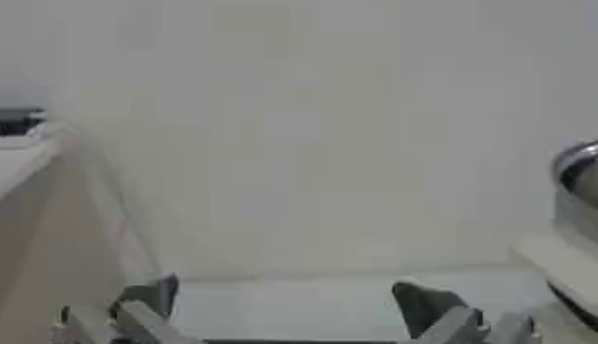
what depth is the spot at pixel column 214, row 232 at
Reply in plain English.
Answer:
26.8 inches from the camera.
How far does the camera sit from the spot at pixel column 288, row 212? Reply in plain English.
Answer:
Approximately 26.5 inches.
Please tell me the depth of the spot at pixel column 366, row 184 as seen from the camera. Reply in plain English.
Answer:
Maybe 26.1 inches.
Distance of the spot at pixel column 288, row 212 relative to the spot at pixel column 333, row 222? Reply in plain English.
Answer:
They're about 2.2 inches apart.
The spot at pixel column 532, row 49 is how far from the camera? Reply in plain English.
Answer:
It's about 24.5 inches away.
please estimate depth for the spot at pixel column 89, row 25
Reply in plain English.
Answer:
Maybe 24.5 inches.
In three-dimensional space, how far apart are the spot at pixel column 366, row 184 and the spot at pixel column 214, row 232? Reply in plain English.
Answer:
Close to 7.7 inches.
